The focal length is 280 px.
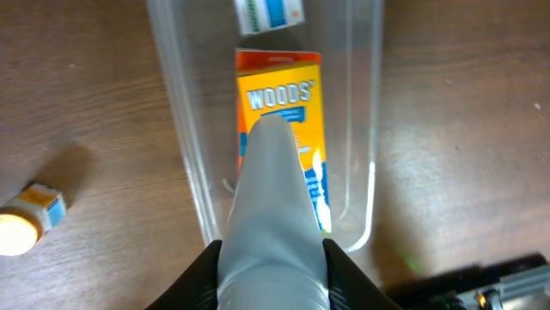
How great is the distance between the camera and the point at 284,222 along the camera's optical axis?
0.280 feet

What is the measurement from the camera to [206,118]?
272mm

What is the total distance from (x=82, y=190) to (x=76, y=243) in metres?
0.063

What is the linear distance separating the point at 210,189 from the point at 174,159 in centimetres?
4.9

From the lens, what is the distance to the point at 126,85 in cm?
24.9

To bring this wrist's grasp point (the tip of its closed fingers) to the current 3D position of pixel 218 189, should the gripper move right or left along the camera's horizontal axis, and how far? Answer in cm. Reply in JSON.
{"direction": "left", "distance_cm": 6.1}

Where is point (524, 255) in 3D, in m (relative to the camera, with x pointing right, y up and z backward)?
(0.395, -0.158, -0.439)

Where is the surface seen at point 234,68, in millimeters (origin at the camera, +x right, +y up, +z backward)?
(-39, 81, -260)

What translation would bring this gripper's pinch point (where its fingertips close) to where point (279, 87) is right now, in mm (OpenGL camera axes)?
(3, 80, -94)

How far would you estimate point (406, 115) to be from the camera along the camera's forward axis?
0.311 meters

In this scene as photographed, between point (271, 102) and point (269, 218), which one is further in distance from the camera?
point (271, 102)

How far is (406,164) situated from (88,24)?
34.9 centimetres

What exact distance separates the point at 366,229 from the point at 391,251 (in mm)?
179

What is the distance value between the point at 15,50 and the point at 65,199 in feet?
0.452

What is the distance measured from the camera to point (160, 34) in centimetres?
24.0

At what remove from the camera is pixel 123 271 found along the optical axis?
1.032ft

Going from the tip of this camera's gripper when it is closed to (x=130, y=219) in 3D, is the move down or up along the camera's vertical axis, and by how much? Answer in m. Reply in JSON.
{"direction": "down", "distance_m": 0.033}

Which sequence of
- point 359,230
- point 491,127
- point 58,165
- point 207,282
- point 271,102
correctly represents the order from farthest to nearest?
point 491,127 → point 58,165 → point 359,230 → point 271,102 → point 207,282

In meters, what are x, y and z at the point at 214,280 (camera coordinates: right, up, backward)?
(-0.017, -0.034, -0.075)

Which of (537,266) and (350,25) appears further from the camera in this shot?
(537,266)

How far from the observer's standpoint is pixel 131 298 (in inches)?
12.96

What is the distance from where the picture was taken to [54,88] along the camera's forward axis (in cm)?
23.9

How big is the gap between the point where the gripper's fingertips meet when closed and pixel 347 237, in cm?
16.4

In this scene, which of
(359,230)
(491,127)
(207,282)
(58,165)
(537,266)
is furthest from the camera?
(537,266)

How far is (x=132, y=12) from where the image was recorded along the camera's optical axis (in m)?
0.230

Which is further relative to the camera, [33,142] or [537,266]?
[537,266]

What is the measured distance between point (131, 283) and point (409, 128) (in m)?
0.368
